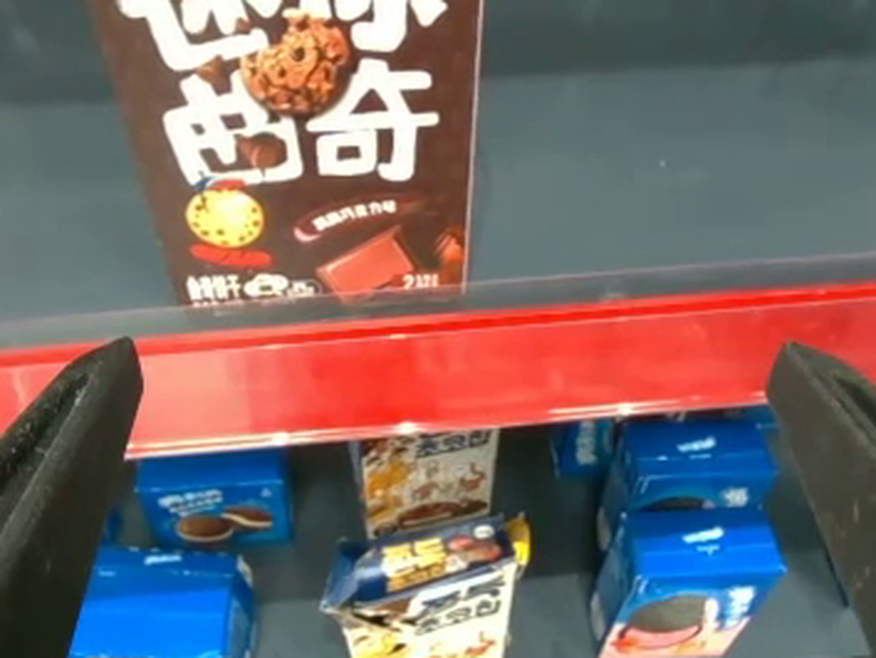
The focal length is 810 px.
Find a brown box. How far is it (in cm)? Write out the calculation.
Location: (293, 119)
Edges: (129, 132), (476, 132)
Apparent span = 476 - 129 = 347 px
Physical span: about 9.0 cm
Depth = focal length * physical span / apparent span = 810 * 9.0 / 347 = 21.0 cm
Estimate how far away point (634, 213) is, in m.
0.283
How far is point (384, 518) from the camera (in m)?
0.581
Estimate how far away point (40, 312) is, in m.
0.257
